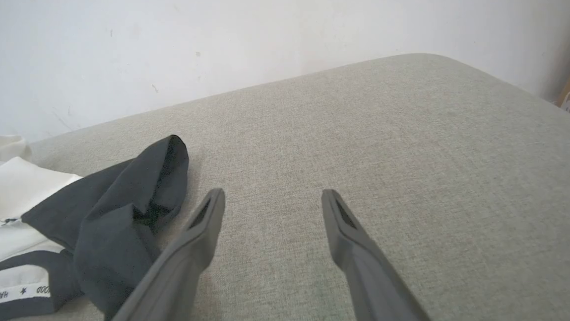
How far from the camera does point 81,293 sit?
6.18 inches

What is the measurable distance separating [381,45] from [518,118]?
1.191 ft

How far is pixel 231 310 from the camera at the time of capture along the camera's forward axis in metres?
0.141

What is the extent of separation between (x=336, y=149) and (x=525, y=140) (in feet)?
0.522

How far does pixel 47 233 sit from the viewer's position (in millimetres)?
170

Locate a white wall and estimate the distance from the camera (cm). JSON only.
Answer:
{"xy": [206, 36], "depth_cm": 48.5}

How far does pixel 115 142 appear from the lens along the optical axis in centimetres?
31.4

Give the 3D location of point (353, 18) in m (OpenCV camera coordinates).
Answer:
(0.136, -0.282, 0.496)

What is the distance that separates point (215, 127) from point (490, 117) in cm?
29.0

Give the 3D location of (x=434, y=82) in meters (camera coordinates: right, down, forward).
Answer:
(0.187, -0.097, 0.314)

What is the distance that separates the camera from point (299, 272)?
0.151m

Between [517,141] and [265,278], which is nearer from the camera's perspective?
[265,278]

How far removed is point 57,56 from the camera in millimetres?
474

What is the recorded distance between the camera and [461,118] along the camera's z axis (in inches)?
9.63

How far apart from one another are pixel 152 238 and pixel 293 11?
0.477 m

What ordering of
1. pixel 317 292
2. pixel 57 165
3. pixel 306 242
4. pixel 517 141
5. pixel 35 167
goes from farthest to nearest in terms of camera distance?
pixel 57 165
pixel 35 167
pixel 517 141
pixel 306 242
pixel 317 292

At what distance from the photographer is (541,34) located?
1.826 ft

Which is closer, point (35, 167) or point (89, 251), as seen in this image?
point (89, 251)
